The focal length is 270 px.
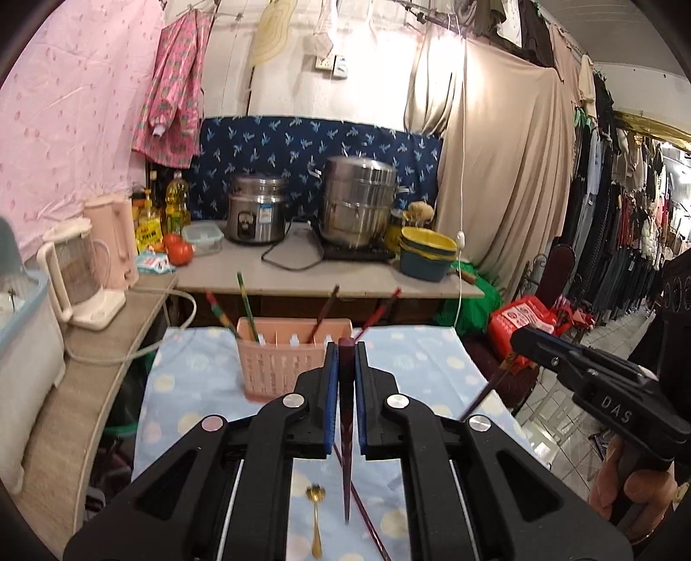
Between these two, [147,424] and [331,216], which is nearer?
[147,424]

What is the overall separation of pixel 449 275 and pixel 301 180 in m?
0.789

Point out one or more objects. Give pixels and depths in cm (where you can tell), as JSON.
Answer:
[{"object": "dark red chopstick", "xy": [347, 453]}, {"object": "blue spotted cloth", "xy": [423, 363], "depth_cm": 58.2}]

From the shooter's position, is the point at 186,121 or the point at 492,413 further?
the point at 186,121

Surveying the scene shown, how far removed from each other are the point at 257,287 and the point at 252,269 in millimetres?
112

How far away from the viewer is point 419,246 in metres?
0.875

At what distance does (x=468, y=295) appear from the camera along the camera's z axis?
0.916 metres

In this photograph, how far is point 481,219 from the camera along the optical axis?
1.228m

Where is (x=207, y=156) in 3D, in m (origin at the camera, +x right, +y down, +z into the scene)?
(-0.641, -0.569, 1.010)

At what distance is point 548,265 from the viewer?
1102 mm

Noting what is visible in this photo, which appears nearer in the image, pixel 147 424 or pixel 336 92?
pixel 147 424

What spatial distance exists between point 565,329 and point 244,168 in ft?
5.706

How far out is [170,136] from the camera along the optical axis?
33.04 inches

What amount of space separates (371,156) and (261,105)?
1.977 feet

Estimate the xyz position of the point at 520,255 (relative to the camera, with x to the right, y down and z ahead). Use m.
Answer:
(0.953, -0.136, 1.227)

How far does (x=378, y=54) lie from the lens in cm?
100.6

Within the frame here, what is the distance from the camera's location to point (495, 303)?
115.3 centimetres

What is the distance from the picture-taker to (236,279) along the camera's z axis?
74.2cm
